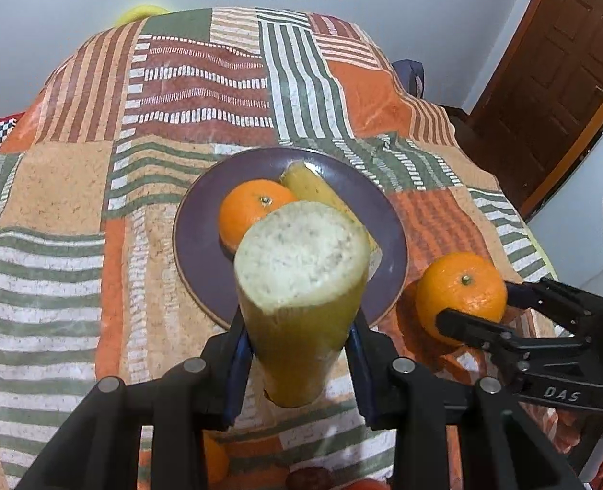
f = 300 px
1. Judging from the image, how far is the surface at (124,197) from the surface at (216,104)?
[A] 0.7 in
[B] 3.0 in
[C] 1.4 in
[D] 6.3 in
[D] 6.3 in
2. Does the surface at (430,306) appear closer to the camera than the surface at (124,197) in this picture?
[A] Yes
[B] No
[A] Yes
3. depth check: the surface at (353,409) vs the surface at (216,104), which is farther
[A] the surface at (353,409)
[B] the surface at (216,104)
[B] the surface at (216,104)
